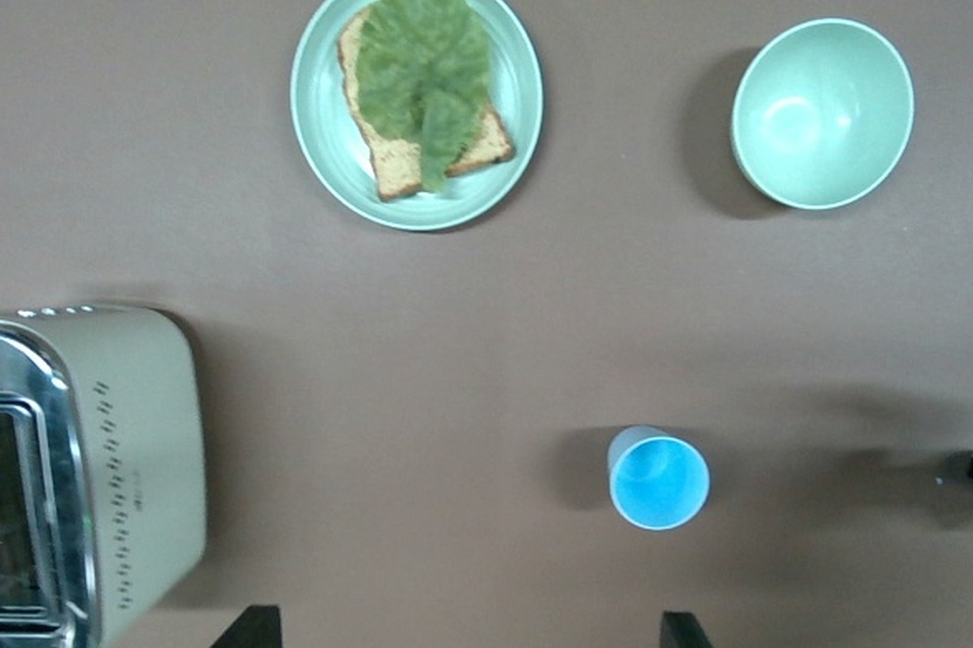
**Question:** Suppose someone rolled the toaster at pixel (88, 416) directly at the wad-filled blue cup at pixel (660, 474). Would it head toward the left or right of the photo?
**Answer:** Right.

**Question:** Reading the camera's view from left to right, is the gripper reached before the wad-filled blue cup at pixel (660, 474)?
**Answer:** Yes.

